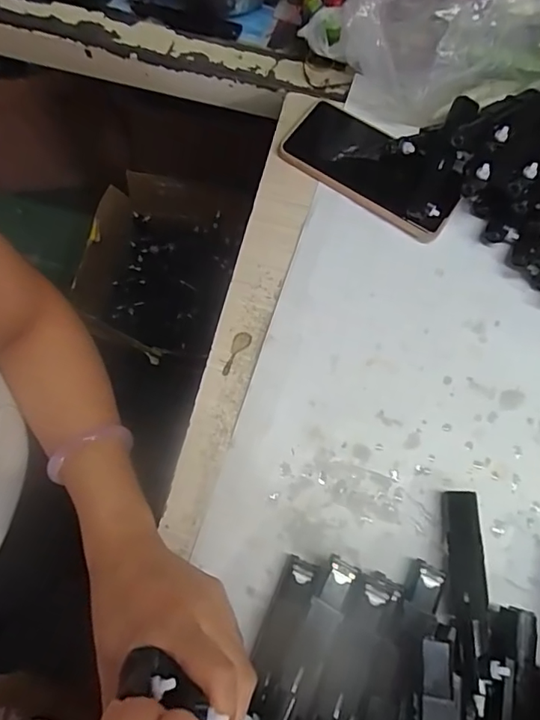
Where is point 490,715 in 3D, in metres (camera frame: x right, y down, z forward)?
(0.132, 0.212, 0.320)

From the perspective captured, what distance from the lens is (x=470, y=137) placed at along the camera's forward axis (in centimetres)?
40.6

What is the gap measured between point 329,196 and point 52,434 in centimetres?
31.0

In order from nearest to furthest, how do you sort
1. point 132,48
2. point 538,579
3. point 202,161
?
point 538,579
point 132,48
point 202,161

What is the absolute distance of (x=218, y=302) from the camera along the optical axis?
896 millimetres

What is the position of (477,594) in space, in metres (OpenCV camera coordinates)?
(0.136, 0.154, 0.346)

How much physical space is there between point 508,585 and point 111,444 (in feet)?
1.00

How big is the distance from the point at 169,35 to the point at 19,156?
63.6 cm

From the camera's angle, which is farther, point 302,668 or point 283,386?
point 283,386

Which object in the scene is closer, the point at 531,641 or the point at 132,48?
the point at 531,641

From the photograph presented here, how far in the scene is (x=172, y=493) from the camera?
1.247 feet

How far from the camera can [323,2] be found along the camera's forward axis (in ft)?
1.49

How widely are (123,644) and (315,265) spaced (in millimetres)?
306

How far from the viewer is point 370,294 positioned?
0.43m

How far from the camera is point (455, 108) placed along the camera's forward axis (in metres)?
0.44

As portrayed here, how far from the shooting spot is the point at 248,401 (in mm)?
397

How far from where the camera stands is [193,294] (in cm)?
89.6

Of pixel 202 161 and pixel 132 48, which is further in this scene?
pixel 202 161

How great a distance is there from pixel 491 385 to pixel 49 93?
33.43 inches

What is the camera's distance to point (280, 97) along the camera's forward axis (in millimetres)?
491

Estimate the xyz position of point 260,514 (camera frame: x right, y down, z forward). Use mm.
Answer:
(-7, 112, 377)

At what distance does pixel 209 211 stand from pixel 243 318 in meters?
0.51

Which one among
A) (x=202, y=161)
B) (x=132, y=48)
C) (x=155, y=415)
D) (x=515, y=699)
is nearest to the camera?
(x=515, y=699)
